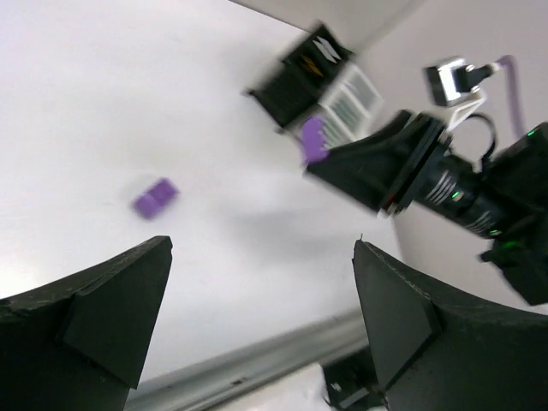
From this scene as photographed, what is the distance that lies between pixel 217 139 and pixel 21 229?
1.063 feet

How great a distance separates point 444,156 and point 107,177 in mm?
425

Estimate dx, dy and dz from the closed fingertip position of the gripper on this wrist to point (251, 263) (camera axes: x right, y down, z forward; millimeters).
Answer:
(-32, 76, 424)

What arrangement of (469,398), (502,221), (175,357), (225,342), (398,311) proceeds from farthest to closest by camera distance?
(225,342) → (175,357) → (502,221) → (398,311) → (469,398)

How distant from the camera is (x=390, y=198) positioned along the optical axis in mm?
320

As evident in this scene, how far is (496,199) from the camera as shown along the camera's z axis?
1.061 ft

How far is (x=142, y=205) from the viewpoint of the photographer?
459mm

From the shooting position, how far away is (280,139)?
2.295 ft

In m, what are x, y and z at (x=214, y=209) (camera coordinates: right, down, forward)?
(-0.099, 0.001, 0.559)

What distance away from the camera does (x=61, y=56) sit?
47.8cm

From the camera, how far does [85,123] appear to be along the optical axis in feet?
1.548

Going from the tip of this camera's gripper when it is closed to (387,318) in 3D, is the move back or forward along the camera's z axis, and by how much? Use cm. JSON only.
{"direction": "back", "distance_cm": 4.6}

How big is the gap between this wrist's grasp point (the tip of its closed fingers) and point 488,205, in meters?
0.276

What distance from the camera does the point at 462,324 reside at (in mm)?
62

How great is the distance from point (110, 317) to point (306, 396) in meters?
0.551

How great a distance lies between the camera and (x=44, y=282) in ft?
1.289

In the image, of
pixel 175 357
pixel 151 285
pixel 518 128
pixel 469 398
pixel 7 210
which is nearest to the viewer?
pixel 469 398

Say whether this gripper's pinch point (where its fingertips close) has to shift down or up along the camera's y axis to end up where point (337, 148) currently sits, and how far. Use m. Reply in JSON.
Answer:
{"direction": "up", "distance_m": 0.077}

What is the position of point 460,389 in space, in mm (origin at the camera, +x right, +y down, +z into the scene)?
(37, 36, 67)

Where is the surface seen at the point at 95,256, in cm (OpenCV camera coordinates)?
(-23.2, 6.2, 43.4)

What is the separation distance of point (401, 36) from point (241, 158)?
1.947 ft

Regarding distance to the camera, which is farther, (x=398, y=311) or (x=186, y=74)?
(x=186, y=74)

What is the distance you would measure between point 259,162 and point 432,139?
1.283ft

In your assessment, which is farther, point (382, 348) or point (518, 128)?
point (518, 128)

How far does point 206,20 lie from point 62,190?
1.469ft

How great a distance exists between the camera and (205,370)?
1.579 ft
